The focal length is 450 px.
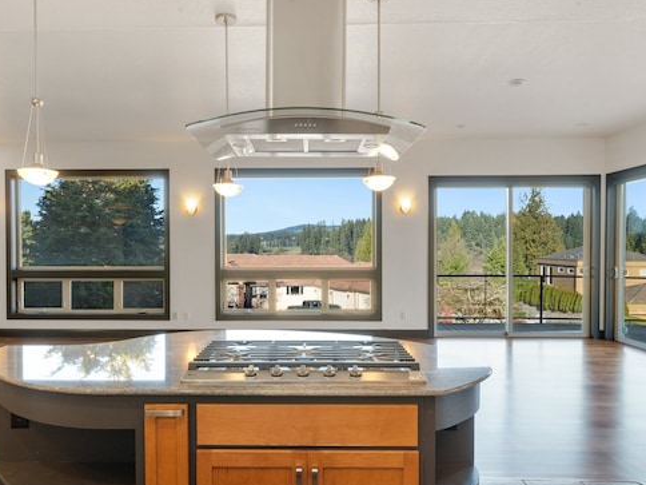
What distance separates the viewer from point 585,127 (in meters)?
6.09

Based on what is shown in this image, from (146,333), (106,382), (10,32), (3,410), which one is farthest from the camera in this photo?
(146,333)

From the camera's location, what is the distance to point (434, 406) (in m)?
1.60

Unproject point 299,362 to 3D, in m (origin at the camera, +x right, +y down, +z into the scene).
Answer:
(-0.09, 0.48, 1.79)

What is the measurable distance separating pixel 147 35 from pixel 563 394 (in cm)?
458

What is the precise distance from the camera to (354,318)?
6.65m

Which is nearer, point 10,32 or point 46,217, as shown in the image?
point 10,32

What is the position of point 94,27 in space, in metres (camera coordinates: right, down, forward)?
(-1.43, -1.34, 2.82)

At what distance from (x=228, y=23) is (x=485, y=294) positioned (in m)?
5.35

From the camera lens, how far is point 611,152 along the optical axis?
21.5ft

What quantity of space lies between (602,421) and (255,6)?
3850mm

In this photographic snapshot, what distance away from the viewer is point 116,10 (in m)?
2.62

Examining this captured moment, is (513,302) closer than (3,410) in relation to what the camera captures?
No

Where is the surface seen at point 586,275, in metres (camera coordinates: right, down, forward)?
(3.84, 0.49, 6.78)

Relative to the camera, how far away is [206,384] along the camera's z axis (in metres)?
1.58

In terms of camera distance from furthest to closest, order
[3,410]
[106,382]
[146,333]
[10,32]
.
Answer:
[146,333]
[10,32]
[3,410]
[106,382]

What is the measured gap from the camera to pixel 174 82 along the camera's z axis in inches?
168

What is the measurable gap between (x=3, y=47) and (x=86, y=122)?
2.13m

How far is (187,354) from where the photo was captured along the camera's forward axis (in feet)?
6.84

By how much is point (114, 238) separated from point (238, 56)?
415 centimetres

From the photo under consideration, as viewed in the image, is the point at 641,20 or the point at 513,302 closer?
the point at 641,20

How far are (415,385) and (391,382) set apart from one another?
0.28ft

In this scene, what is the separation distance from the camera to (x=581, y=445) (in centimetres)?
311
